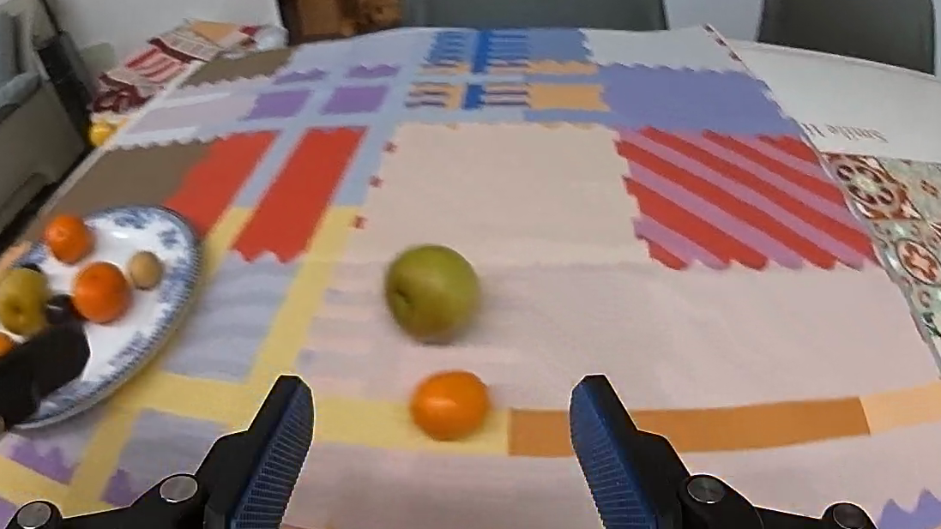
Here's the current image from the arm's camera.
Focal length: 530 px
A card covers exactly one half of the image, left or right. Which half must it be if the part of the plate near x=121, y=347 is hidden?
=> left
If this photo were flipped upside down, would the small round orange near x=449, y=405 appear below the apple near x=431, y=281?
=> no
